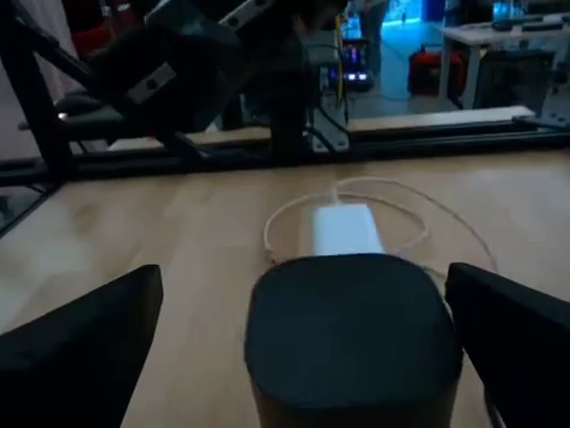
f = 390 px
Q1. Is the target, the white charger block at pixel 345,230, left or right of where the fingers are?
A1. right

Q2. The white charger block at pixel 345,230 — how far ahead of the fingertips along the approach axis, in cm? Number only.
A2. 4.3

